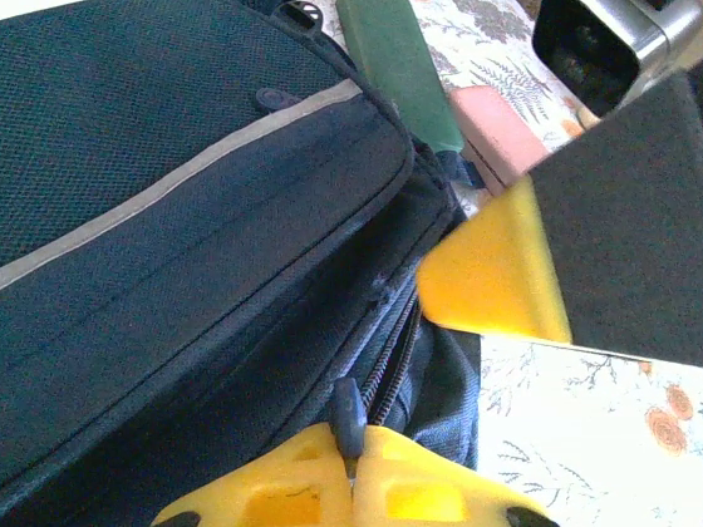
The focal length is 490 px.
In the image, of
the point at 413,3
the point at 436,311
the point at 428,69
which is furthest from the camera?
the point at 413,3

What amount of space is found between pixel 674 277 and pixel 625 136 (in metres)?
0.028

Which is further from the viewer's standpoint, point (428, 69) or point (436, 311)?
point (428, 69)

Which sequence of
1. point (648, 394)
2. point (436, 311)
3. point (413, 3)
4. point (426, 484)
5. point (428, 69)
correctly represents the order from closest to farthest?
point (426, 484) < point (436, 311) < point (648, 394) < point (428, 69) < point (413, 3)

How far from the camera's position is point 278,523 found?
70mm

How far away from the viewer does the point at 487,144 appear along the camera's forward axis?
39.3 centimetres

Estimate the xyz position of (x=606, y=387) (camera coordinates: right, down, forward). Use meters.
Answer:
(0.180, 0.087, 0.343)

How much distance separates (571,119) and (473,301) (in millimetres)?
528

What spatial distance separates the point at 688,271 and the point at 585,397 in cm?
27.5

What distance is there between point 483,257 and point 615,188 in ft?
0.092

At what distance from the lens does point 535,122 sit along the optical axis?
0.512 metres

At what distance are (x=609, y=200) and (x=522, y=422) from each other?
23.4cm

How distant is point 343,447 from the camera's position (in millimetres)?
80

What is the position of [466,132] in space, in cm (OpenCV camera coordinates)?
(9.4, -10.7, 40.3)

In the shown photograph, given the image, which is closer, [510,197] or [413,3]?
[510,197]

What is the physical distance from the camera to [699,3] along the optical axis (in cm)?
13.3

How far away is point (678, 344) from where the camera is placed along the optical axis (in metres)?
0.087

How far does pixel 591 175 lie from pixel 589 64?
0.089 meters

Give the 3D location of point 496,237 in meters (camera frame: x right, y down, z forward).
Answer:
(0.030, -0.005, 0.102)

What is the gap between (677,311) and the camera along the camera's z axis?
0.087 meters

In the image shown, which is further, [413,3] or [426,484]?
[413,3]

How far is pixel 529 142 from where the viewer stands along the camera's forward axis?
41.6 cm

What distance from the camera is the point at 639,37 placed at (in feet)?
0.458
